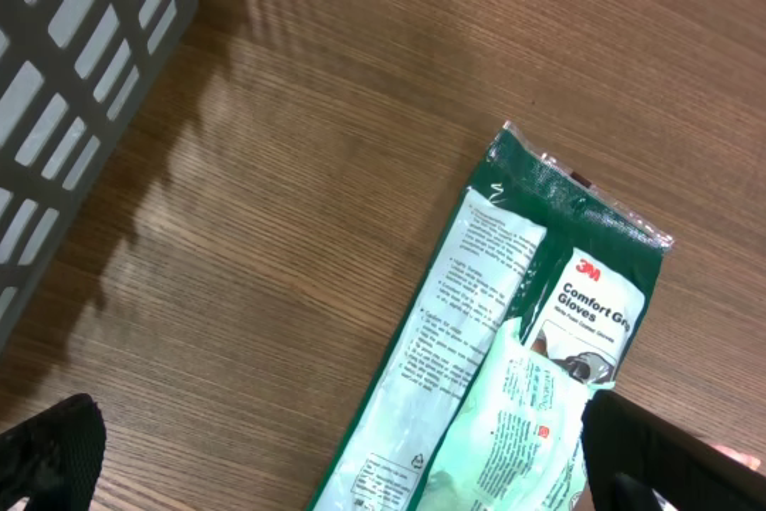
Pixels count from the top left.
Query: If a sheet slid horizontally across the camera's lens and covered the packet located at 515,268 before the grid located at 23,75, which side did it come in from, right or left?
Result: right
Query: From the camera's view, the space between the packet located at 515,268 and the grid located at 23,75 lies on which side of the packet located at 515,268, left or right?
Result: left
